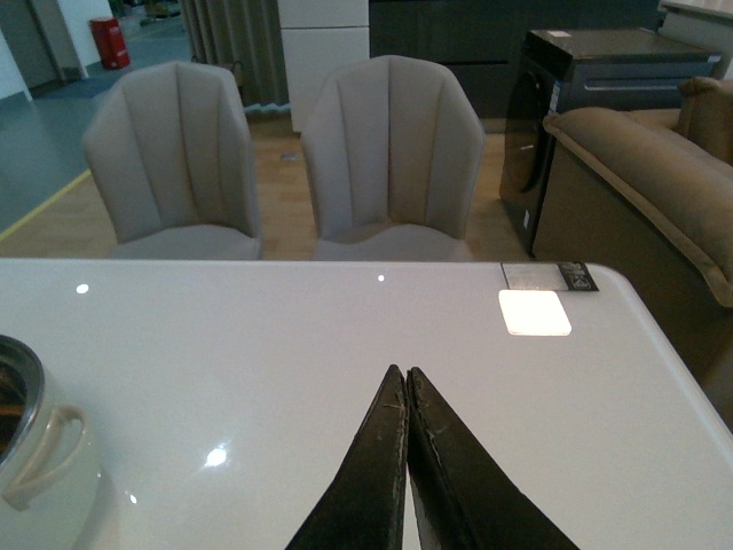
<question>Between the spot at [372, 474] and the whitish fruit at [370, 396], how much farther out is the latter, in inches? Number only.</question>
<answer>no whitish fruit in view</answer>
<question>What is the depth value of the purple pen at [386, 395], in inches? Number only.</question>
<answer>purple pen not visible</answer>
<question>Measure the straight-line distance from the spot at [655, 335] to the spot at [261, 386]. [inches] Number only.</question>
<answer>21.0</answer>
<question>Let me know the depth of the spot at [593, 343]. [inches] Number only.</question>
<answer>24.1</answer>
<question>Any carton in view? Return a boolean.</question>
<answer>false</answer>
<question>So how far away from us is the chairs at [395, 159] in this picture, in inches? Number only.</question>
<answer>48.1</answer>
